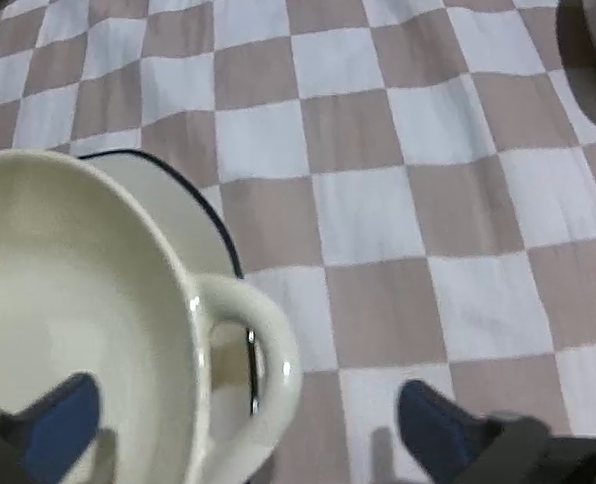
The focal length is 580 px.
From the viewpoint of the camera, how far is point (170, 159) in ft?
0.834

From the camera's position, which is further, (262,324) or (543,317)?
(543,317)

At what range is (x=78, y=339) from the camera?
18.6 centimetres

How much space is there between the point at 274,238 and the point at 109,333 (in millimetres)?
76

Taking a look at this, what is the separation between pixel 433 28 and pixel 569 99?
7.2 cm

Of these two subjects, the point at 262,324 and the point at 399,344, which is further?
the point at 399,344

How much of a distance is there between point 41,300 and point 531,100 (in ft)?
0.702

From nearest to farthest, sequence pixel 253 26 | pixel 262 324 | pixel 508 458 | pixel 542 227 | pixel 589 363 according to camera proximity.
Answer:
1. pixel 508 458
2. pixel 262 324
3. pixel 589 363
4. pixel 542 227
5. pixel 253 26

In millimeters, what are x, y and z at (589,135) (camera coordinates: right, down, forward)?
(124, -45, 222)

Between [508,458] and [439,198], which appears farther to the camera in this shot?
[439,198]

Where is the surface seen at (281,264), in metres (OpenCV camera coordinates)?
(-0.006, 0.009, 0.223)

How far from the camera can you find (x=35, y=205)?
185 millimetres

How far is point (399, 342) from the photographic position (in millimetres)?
202

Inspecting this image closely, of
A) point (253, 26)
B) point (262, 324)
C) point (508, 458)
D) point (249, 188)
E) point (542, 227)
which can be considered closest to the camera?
point (508, 458)

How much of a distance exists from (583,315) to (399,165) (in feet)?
0.307

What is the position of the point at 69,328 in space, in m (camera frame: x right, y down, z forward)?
(-0.079, 0.030, 0.188)

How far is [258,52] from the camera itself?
0.273 m

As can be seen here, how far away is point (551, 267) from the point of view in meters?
0.203

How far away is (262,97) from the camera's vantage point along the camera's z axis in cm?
26.0

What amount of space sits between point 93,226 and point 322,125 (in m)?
0.112

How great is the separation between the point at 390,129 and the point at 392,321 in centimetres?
8.3

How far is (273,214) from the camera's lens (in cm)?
23.3

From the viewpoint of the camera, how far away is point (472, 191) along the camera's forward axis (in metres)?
0.221
